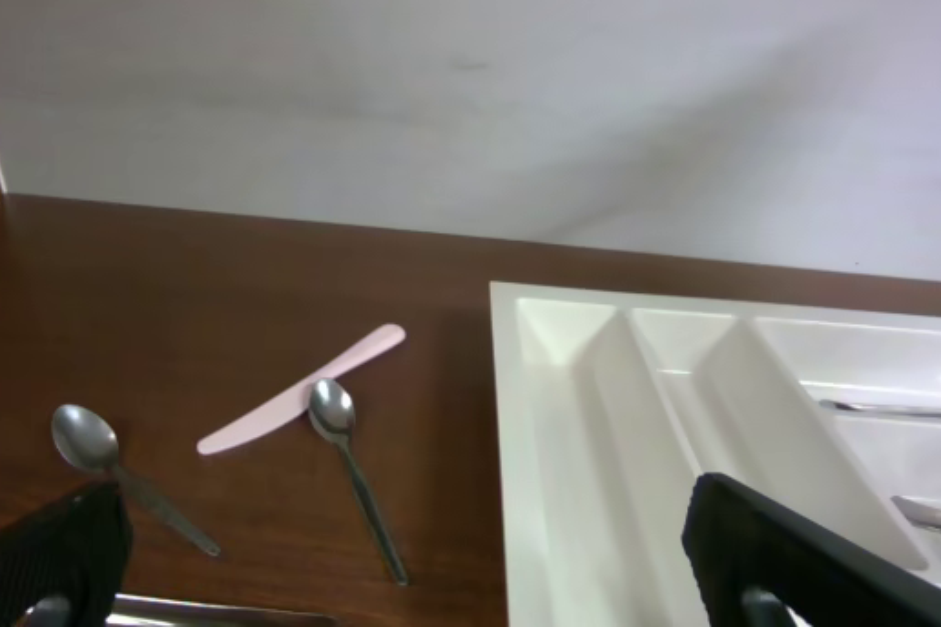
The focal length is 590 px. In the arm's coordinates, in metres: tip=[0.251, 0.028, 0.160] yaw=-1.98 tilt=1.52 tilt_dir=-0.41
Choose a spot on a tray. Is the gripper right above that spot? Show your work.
Tray: at (557, 409)
Going straight down, the gripper lands: below the image
Error right in the image ≈ 0.102 m
Error up in the image ≈ 0.237 m
Image right, in the arm's axes = (cos(yaw), sin(yaw)) = (cos(-1.98), sin(-1.98)) = (-0.398, -0.917)
Image up, in the arm's axes = (-sin(yaw), cos(yaw)) = (0.917, -0.398)
Move = error right × image right + error up × image up = 0.102 × (-0.398, -0.917) + 0.237 × (0.917, -0.398) = (0.177, -0.188) m
Goal = tip + move = (0.251, 0.028) + (0.177, -0.188) = (0.428, -0.160) m
Distance to move = √(0.177² + (-0.188)²) = 0.258 m
Lined up (within 0.02 m)? 0.258 ≥ 0.02, so no
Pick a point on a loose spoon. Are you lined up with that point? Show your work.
Loose spoon: at (358, 472)
Going straight down, the gripper lands: below the image
Error right in the image ≈ -0.021 m
Error up in the image ≈ 0.173 m
Image right, in the arm's axes = (cos(yaw), sin(yaw)) = (cos(-1.98), sin(-1.98)) = (-0.398, -0.917)
Image up, in the arm's axes = (-sin(yaw), cos(yaw)) = (0.917, -0.398)
Move = error right × image right + error up × image up = -0.021 × (-0.398, -0.917) + 0.173 × (0.917, -0.398) = (0.167, -0.050) m
Goal = tip + move = (0.251, 0.028) + (0.167, -0.050) = (0.418, -0.022) m
Distance to move = √(0.167² + (-0.050)²) = 0.174 m
Lined up (within 0.02 m)? 0.174 ≥ 0.02, so no
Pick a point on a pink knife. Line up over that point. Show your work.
Pink knife: at (303, 394)
Going straight down, the gripper lands: below the image
Error right in the image ≈ -0.062 m
Error up in the image ≈ 0.237 m
Image right, in the arm's axes = (cos(yaw), sin(yaw)) = (cos(-1.98), sin(-1.98)) = (-0.398, -0.917)
Image up, in the arm's axes = (-sin(yaw), cos(yaw)) = (0.917, -0.398)
Move = error right × image right + error up × image up = -0.062 × (-0.398, -0.917) + 0.237 × (0.917, -0.398) = (0.242, -0.037) m
Goal = tip + move = (0.251, 0.028) + (0.242, -0.037) = (0.493, -0.009) m
Distance to move = √(0.242² + (-0.037)²) = 0.245 m
Lined up already (within 0.02 m)? 0.245 ≥ 0.02, so no
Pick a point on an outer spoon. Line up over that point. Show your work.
Outer spoon: at (84, 436)
Going straight down, the gripper lands: below the image
Error right in the image ≈ -0.171 m
Error up in the image ≈ 0.175 m
Image right, in the arm's axes = (cos(yaw), sin(yaw)) = (cos(-1.98), sin(-1.98)) = (-0.398, -0.917)
Image up, in the arm's axes = (-sin(yaw), cos(yaw)) = (0.917, -0.398)
Move = error right × image right + error up × image up = -0.171 × (-0.398, -0.917) + 0.175 × (0.917, -0.398) = (0.229, 0.087) m
Goal = tip + move = (0.251, 0.028) + (0.229, 0.087) = (0.480, 0.115) m
Distance to move = √(0.229² + 0.087²) = 0.245 m
Lined up already (within 0.02 m)? 0.245 ≥ 0.02, so no
